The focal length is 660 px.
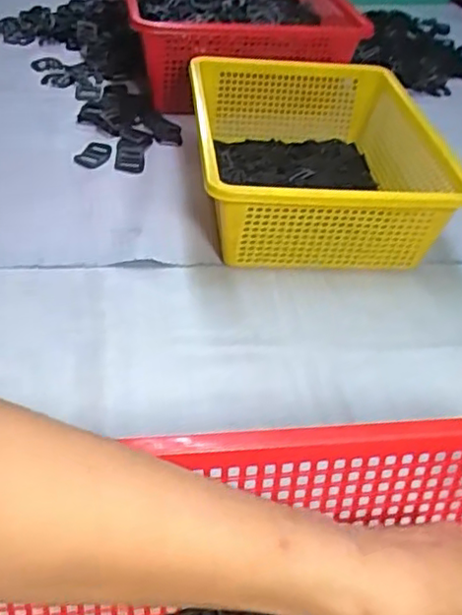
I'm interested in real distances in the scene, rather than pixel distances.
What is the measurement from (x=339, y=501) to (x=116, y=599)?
139 mm

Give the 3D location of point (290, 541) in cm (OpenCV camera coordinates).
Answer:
(2.2, 8.8, 25.2)

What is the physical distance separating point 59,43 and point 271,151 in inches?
17.40

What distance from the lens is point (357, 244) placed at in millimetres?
606

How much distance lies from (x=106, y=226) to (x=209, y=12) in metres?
0.421

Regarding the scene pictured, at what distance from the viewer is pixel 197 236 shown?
2.101 ft

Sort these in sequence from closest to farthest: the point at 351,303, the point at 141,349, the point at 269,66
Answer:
the point at 141,349
the point at 351,303
the point at 269,66

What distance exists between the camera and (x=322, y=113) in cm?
79.5

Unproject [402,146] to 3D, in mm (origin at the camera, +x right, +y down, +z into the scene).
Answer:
(193, -183, 745)

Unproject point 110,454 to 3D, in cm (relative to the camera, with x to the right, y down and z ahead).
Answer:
(-4.3, 5.2, 23.6)

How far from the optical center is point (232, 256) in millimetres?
610

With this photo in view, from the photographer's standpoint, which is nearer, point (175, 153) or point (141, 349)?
point (141, 349)

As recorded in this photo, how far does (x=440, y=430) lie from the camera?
1.087 ft

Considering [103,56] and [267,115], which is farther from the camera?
[103,56]

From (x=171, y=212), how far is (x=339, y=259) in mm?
179

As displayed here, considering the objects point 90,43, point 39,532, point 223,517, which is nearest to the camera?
point 39,532

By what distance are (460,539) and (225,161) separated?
54.3 centimetres

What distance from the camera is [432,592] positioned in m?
0.269

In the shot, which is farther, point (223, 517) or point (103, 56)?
point (103, 56)

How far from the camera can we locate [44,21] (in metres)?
1.014

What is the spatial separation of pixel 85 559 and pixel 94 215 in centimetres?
49.5

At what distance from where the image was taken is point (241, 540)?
245 millimetres

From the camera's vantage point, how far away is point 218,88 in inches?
29.76
